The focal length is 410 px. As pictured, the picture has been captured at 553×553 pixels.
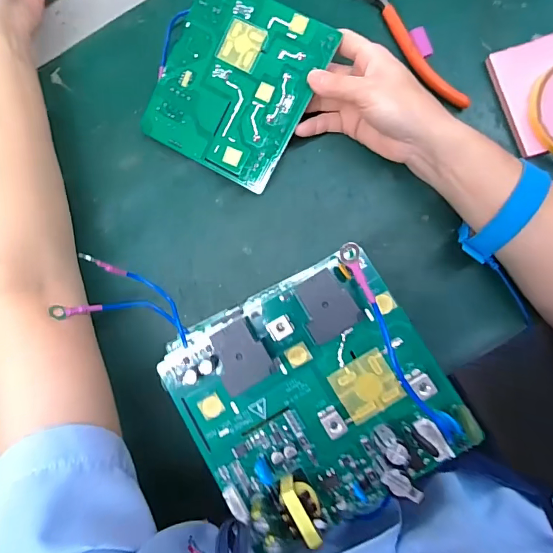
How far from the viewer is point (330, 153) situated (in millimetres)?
334

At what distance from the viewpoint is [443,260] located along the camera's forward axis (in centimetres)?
33.7

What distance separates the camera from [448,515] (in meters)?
0.26

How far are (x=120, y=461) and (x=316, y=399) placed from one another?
11.7 cm

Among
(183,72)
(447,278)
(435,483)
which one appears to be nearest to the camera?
(435,483)

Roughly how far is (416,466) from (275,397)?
0.253 feet

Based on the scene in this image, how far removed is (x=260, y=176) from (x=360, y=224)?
3.51 inches

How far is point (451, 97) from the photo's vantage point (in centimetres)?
32.7

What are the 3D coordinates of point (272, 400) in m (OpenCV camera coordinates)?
(-0.003, 0.066, 0.230)

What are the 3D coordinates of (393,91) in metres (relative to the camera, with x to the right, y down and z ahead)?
(0.077, -0.123, 0.272)

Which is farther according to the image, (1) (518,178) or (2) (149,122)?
(2) (149,122)

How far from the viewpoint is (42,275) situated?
261 mm

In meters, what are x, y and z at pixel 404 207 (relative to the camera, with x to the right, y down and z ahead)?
(0.101, -0.056, 0.335)

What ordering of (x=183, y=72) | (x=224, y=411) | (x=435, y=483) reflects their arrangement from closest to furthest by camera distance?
(x=224, y=411)
(x=435, y=483)
(x=183, y=72)

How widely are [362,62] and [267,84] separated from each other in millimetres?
70

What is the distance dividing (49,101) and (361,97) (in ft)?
0.86

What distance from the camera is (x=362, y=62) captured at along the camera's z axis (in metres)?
0.29

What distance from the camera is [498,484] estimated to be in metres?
0.27

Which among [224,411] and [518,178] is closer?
[224,411]

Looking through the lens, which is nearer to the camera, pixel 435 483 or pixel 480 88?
pixel 435 483

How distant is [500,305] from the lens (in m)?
0.33

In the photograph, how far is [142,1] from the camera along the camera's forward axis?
33.0 cm

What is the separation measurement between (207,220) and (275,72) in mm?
127
